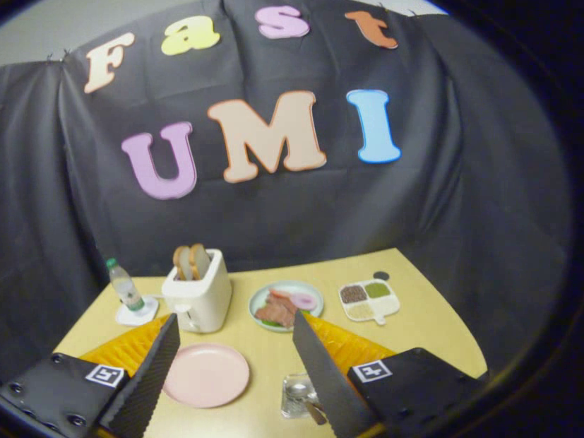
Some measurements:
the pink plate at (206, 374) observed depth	14.5 in
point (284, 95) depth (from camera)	25.5 in
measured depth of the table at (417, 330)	18.1 in
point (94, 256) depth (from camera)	28.9 in
